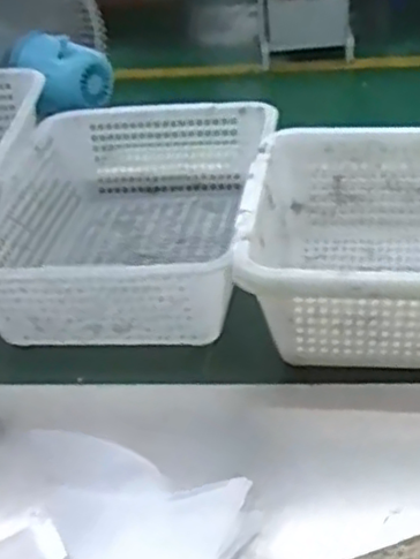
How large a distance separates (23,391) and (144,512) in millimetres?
201

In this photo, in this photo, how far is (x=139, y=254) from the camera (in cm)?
94.7

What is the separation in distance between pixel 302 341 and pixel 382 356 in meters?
0.076

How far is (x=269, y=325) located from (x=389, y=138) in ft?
0.974

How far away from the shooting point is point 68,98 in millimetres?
1213

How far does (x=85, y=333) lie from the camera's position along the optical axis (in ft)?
2.630

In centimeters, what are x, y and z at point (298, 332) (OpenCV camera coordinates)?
(8.1, 4.9, 70.8)

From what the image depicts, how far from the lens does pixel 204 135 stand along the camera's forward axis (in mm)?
1037

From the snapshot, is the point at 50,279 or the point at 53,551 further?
the point at 50,279

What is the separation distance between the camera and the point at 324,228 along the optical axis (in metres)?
0.933

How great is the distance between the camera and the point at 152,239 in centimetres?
98.6

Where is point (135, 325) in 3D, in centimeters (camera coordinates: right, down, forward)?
(-7.4, 4.7, 78.2)

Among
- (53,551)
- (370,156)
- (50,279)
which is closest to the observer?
(53,551)

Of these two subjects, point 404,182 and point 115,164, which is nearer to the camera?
point 404,182

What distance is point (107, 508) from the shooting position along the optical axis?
1.964 feet

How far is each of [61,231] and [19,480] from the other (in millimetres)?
429

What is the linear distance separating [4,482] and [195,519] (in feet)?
0.539

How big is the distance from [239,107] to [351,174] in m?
0.185

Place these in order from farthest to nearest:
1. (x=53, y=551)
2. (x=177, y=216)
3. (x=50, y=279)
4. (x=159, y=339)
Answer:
1. (x=177, y=216)
2. (x=159, y=339)
3. (x=50, y=279)
4. (x=53, y=551)

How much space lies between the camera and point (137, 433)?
2.546ft

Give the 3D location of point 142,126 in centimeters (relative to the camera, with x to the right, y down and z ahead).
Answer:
(-8.7, -19.9, 104.9)

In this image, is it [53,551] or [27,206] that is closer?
[53,551]

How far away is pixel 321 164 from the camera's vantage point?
0.891 m
